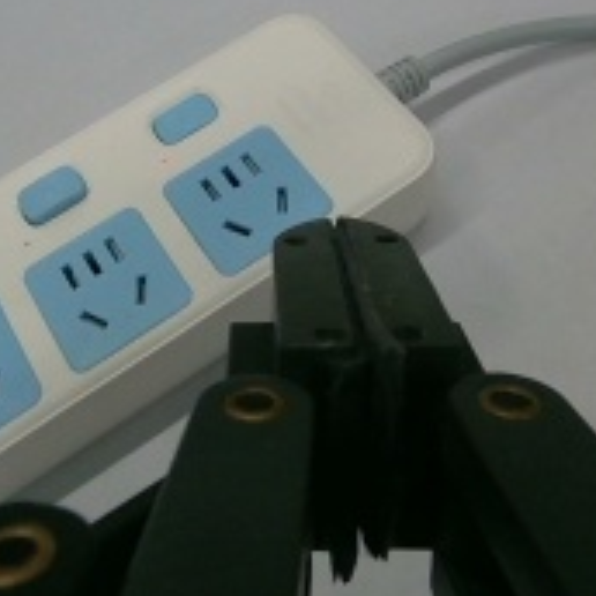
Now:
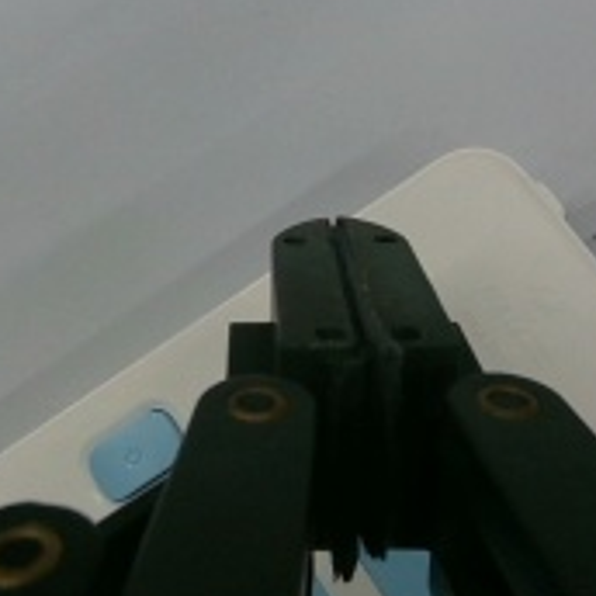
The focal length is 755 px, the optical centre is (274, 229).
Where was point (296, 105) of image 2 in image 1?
[193, 37]
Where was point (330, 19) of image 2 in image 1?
out of view
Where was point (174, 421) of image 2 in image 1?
[81, 175]
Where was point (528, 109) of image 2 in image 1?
[352, 33]
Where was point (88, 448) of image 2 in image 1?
[19, 195]
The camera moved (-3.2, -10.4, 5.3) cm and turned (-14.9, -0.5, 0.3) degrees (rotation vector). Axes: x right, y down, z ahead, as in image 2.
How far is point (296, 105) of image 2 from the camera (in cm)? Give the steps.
In image 1: (193, 37)
Lens distortion: small
Without the rotation = (193, 37) rotated by (14.9, 0.5, -0.3) degrees = (190, -192)
Disparity in y = -192 - 105 = -297 px
Pixels from centre = -192 - 229 = -421 px
Depth = (focal length * move down - pixels from centre * move ahead) / disparity = (755 * (-10.4) - (-421) * 5.3) / (-297) = (-7852 - (-2231.3)) / (-297) = -5620.7 / (-297) = 18.9 cm
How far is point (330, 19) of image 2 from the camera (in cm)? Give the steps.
In image 1: out of view, so can't triangulate
Estimated depth ~ 19.4 cm
